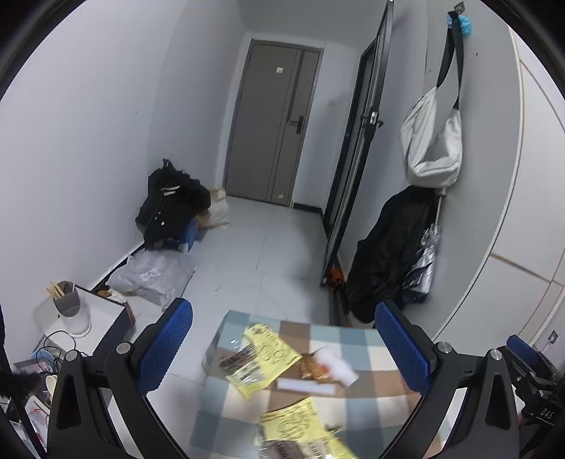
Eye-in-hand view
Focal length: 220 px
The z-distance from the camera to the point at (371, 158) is 111.8 centimetres.
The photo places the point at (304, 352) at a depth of 36.0 centimetres.
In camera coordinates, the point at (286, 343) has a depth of 37.3 centimetres.
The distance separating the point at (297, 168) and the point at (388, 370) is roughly 230.1 centimetres.
